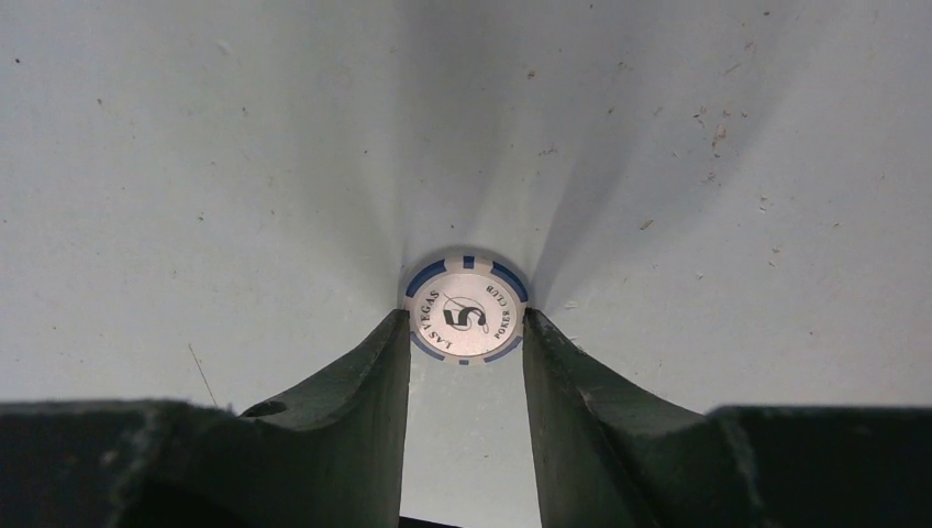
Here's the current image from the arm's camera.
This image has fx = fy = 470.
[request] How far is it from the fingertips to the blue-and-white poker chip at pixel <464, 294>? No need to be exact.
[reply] 1cm, roughly.
